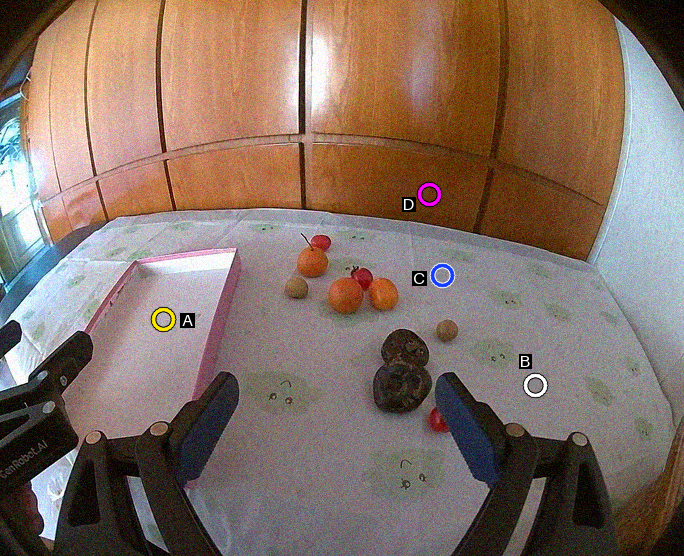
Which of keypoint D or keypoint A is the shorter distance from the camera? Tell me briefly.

Keypoint A.

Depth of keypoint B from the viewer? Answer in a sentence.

It's roughly 0.215 m from the lens.

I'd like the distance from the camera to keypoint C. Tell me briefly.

0.364 m or so.

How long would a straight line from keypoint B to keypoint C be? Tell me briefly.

Close to 0.206 m.

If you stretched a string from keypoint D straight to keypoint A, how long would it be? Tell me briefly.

About 0.511 m apart.

